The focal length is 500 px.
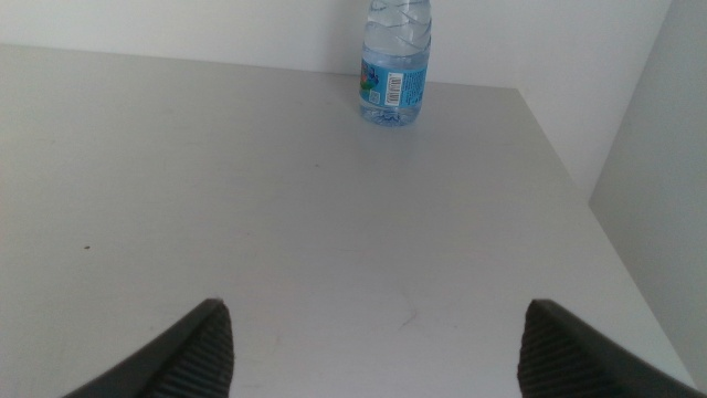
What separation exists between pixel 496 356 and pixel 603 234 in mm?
172

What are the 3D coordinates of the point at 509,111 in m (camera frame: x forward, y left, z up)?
(0.589, -0.184, 0.102)

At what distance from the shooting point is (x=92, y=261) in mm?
332

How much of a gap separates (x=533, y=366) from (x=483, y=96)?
545mm

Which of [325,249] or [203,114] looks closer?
[325,249]

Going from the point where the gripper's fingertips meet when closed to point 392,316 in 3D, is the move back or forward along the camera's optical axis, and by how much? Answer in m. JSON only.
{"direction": "forward", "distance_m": 0.197}

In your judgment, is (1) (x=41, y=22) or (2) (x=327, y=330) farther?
(1) (x=41, y=22)

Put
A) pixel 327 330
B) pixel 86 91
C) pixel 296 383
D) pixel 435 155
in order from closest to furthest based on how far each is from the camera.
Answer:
pixel 296 383 < pixel 327 330 < pixel 435 155 < pixel 86 91

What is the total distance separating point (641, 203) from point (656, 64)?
16.7cm

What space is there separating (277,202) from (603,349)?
1.088 feet

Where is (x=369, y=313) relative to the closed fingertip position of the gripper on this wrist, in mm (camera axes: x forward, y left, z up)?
(198, -4, -41)

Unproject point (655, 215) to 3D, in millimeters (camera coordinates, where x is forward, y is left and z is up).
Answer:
(583, -351, -20)

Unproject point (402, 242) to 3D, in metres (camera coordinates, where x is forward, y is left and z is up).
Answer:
(0.377, -0.037, -0.034)

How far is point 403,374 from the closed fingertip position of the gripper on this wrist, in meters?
0.178

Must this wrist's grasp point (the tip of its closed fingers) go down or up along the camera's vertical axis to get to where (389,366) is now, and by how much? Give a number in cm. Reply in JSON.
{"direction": "down", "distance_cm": 6.4}

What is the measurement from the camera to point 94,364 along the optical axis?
10.66 inches

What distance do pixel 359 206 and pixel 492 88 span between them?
32.2 cm

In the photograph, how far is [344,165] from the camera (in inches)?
18.13

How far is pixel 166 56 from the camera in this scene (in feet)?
2.046

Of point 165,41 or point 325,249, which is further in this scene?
point 165,41

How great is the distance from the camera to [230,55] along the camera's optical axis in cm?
62.3

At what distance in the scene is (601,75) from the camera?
0.632 meters

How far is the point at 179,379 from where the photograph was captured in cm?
8.5

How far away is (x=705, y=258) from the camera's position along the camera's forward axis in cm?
50.0

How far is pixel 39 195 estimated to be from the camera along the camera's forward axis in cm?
38.3

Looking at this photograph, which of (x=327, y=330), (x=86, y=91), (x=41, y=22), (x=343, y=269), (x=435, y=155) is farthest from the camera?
(x=41, y=22)

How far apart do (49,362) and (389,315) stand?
7.59 inches
